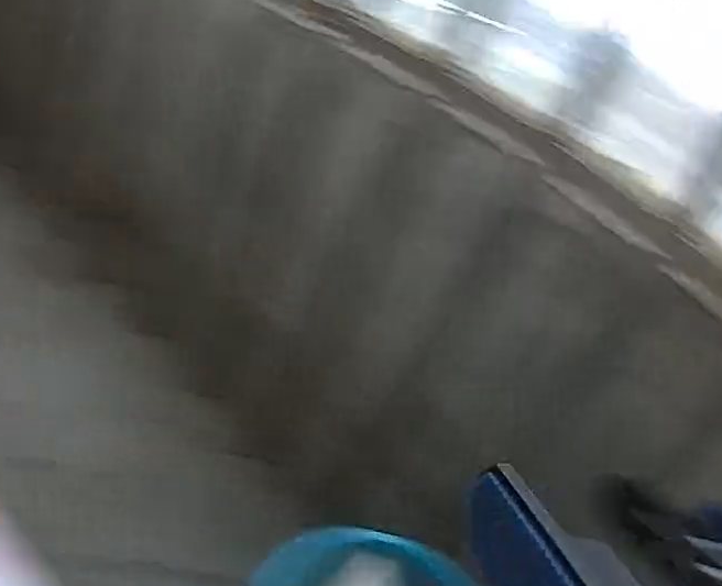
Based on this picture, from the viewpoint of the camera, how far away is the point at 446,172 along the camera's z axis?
865mm

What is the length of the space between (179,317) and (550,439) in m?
0.694

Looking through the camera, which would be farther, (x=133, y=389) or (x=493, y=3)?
(x=133, y=389)

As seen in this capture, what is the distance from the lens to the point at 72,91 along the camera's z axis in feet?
4.071

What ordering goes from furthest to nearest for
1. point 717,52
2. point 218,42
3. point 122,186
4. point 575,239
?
point 122,186
point 218,42
point 575,239
point 717,52

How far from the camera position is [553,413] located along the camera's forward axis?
2.842 ft

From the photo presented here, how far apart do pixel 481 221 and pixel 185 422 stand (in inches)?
22.28

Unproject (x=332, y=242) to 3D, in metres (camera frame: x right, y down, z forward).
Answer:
(-0.040, -0.074, 0.996)

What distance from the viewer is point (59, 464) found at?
35.11 inches

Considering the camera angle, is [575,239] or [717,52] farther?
[575,239]

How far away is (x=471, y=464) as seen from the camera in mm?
958

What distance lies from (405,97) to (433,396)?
414mm

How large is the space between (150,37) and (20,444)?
0.714 meters

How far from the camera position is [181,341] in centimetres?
120.4

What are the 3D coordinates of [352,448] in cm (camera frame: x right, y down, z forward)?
(-0.8, 24.7, 107.5)

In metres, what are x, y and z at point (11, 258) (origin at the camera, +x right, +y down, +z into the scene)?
(-0.656, -0.067, 1.166)

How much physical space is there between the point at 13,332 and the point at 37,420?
19.3cm

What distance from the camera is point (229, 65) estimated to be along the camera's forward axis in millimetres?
1006

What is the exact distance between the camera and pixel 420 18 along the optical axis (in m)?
0.815

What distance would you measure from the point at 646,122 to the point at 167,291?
876mm

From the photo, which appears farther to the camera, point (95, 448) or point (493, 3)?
point (95, 448)

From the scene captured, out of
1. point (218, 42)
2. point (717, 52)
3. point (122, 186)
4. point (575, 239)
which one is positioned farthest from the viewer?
point (122, 186)

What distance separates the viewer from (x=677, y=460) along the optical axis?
0.781 metres
